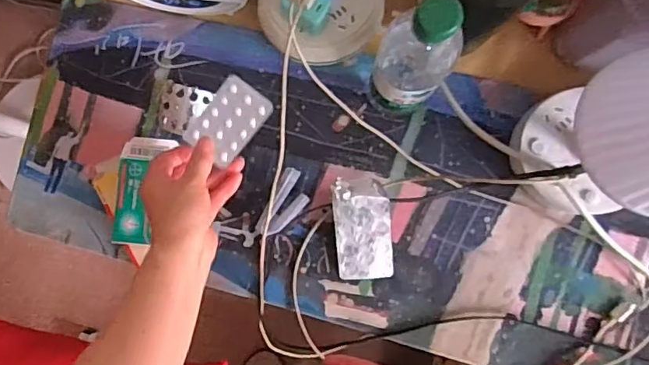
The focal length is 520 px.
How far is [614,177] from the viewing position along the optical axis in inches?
18.34

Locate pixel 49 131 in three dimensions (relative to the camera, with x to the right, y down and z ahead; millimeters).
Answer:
(-332, -63, 582)

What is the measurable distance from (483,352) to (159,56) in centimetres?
48.6

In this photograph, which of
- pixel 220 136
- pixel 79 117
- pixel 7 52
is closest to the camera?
pixel 220 136

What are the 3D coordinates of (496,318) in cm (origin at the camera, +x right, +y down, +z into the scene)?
(17.4, 14.3, 60.2)

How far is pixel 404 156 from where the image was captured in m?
0.605

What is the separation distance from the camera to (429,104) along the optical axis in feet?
2.014

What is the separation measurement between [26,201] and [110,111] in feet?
0.504

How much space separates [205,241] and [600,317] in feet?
1.386

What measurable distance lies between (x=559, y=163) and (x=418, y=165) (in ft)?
0.430

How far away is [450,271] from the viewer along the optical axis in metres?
0.604

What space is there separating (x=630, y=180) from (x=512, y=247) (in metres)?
0.173

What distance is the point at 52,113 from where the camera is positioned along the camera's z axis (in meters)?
0.585

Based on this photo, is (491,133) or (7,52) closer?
(491,133)

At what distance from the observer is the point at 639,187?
45.6 cm

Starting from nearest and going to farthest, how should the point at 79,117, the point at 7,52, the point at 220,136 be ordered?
the point at 220,136 < the point at 79,117 < the point at 7,52

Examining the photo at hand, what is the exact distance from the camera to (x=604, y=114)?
0.454 meters

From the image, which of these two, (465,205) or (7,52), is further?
(7,52)

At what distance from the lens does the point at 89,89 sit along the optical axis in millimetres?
590

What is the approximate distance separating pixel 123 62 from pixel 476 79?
400mm

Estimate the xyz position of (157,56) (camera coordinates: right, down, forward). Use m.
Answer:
(-0.200, -0.151, 0.599)

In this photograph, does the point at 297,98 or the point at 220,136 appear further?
the point at 297,98

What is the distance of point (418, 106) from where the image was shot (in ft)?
2.015
